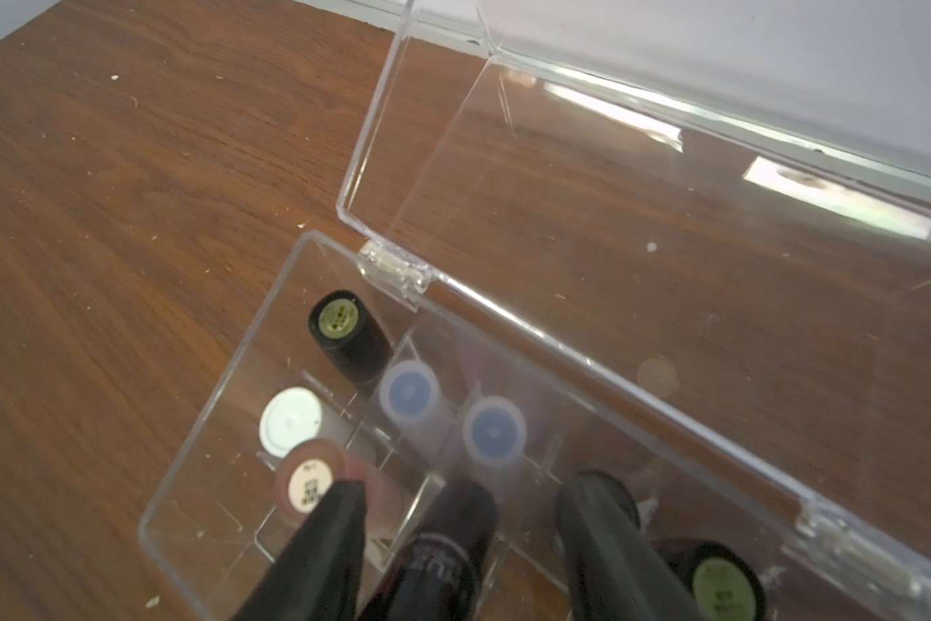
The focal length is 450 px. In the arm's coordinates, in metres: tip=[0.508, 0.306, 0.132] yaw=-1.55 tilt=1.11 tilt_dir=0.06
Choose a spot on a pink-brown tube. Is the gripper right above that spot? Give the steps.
Pink-brown tube: pixel (310, 478)
Spot straight below the gripper: (463, 553)
Gap right in the image ~ -0.036 m
Gap up in the image ~ 0.008 m
Image right, in the arm's axes = (cos(yaw), sin(yaw)) = (cos(-1.55), sin(-1.55)) = (0.021, -1.000)
Image up, in the arm's axes = (-sin(yaw), cos(yaw)) = (1.000, 0.021)
Move = gap right * image right + gap up * image up = -0.036 * (0.021, -1.000) + 0.008 * (1.000, 0.021) = (0.007, 0.036) m
Target = tip + move = (0.508, 0.306) + (0.007, 0.036) = (0.515, 0.342) m
Length of the move = sqrt(0.007**2 + 0.036**2) = 0.037 m
Lined up (within 0.02 m)? 0.037 >= 0.02, so no
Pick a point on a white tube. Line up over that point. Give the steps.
White tube: pixel (290, 419)
Spot straight below the gripper: (463, 553)
Gap right in the image ~ -0.053 m
Gap up in the image ~ 0.028 m
Image right, in the arm's axes = (cos(yaw), sin(yaw)) = (cos(-1.55), sin(-1.55)) = (0.021, -1.000)
Image up, in the arm's axes = (-sin(yaw), cos(yaw)) = (1.000, 0.021)
Move = gap right * image right + gap up * image up = -0.053 * (0.021, -1.000) + 0.028 * (1.000, 0.021) = (0.027, 0.054) m
Target = tip + move = (0.508, 0.306) + (0.027, 0.054) = (0.535, 0.360) m
Length of the move = sqrt(0.027**2 + 0.054**2) = 0.060 m
Lined up to begin with (within 0.02 m)? 0.060 >= 0.02, so no
